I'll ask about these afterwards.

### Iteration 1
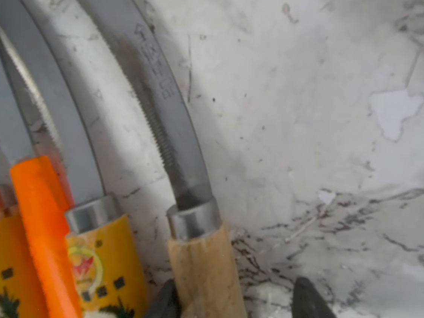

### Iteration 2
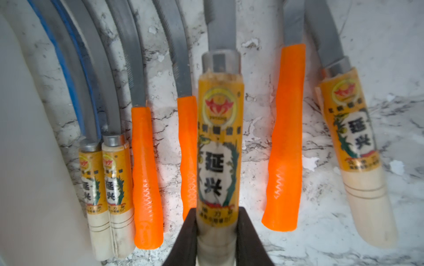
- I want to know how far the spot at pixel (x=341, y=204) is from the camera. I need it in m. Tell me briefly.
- I'd estimate 0.141 meters.
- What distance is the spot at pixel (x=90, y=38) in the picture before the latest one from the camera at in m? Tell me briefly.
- That's 0.091 meters.
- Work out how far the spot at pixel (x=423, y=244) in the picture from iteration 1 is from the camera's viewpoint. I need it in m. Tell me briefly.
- Looks like 0.084 meters.
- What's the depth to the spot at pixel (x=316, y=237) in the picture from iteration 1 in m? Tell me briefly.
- Somewhere near 0.091 meters.
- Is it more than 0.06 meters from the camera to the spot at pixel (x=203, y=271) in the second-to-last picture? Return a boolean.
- True
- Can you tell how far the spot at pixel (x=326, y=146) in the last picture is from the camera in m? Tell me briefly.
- I'd say 0.126 meters.
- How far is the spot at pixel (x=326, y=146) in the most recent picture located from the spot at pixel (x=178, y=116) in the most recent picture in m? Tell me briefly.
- Around 0.127 meters, point to point.
